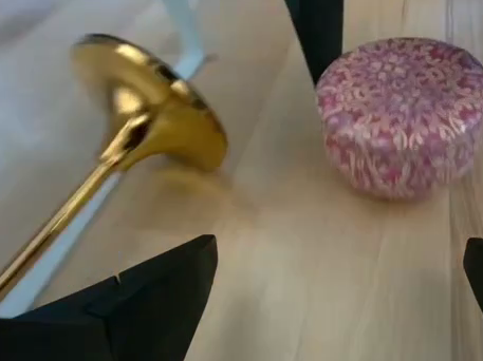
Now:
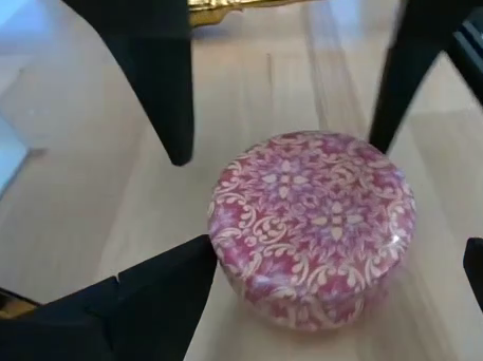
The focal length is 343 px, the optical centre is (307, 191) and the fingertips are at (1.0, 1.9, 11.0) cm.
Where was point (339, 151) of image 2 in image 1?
[444, 57]
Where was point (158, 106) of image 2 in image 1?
[302, 15]
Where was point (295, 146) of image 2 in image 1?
[408, 46]
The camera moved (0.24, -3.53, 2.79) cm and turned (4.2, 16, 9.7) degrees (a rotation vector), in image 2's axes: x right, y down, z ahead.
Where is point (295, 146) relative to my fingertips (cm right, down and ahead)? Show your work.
Match in image 1: (408, 46)
Lens distortion: small
Without the rotation = (408, 46) rotated by (-4.2, -16, -9.7) degrees = (286, 73)
Disparity in y = 73 − 146 = -73 px
Pixels from centre = 73 − 191 = -118 px
Depth = (focal length × move down − pixels from centre × move ahead) / disparity = (343 × (-3.53) − (-118) × 2.79) / (-73) = (-1210.79 − (-329.22)) / (-73) = -881.57 / (-73) = 12.1 cm
Right of the camera = (x − centre x) × depth / focal length = (295 − 307) × 12.1 / 343 = -0.4 cm
Down from the camera = (y − centre y) × depth / focal length = (146 − 191) × 12.1 / 343 = -1.6 cm
From the fingertips = (right, down, depth) − fingertips = (-0.4, -1.6, 12.1) − (1.0, 1.9, 11.0) = (-1.4, -3.5, 1.1) cm
Between the fingers? no
